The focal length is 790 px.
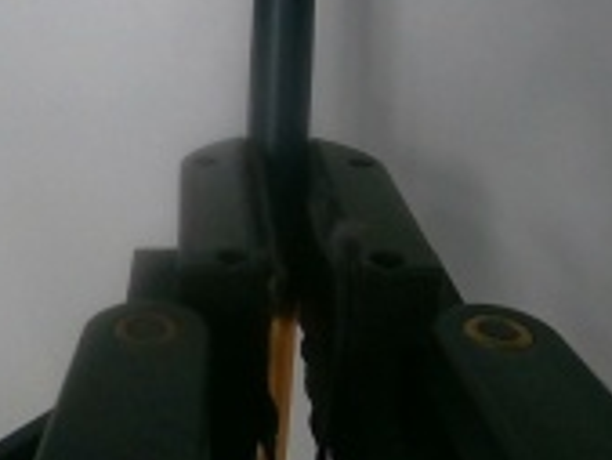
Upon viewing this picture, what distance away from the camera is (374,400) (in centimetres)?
7.8

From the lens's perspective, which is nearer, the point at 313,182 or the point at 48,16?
the point at 313,182

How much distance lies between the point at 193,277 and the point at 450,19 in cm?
6.9

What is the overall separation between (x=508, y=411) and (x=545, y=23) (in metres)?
0.077

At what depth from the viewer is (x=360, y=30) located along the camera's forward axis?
124mm

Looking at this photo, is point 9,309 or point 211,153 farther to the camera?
point 9,309

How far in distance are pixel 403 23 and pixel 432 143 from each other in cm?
1.9

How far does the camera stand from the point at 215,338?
0.077 metres

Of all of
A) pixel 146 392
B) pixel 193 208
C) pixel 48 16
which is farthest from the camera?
pixel 48 16

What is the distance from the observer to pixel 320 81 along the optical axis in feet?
0.413

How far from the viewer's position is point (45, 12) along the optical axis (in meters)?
0.123

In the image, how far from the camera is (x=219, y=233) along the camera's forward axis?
79 millimetres

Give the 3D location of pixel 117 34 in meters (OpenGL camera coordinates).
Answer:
(-0.031, 0.032, -0.124)

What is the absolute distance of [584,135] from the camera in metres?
0.128

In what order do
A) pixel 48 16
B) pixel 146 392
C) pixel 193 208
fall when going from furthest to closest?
pixel 48 16 > pixel 193 208 > pixel 146 392

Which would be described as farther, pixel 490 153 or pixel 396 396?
pixel 490 153

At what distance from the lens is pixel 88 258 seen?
135 millimetres

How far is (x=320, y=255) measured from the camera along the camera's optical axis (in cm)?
8.2

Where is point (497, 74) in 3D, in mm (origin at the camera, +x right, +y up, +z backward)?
(29, 24, -125)

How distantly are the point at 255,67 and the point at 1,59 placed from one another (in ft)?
0.197

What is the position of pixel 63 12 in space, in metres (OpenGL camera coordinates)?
(-0.040, 0.036, -0.123)
